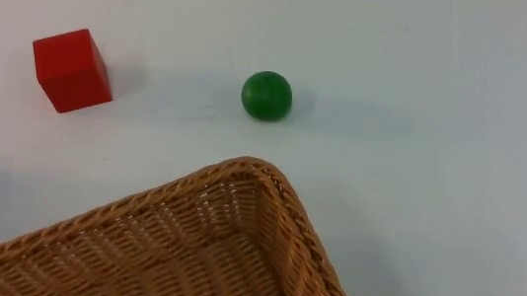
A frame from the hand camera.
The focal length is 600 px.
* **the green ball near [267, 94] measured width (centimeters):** 4.5
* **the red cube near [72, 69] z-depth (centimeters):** 51.8
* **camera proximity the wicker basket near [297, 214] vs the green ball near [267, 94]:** wicker basket
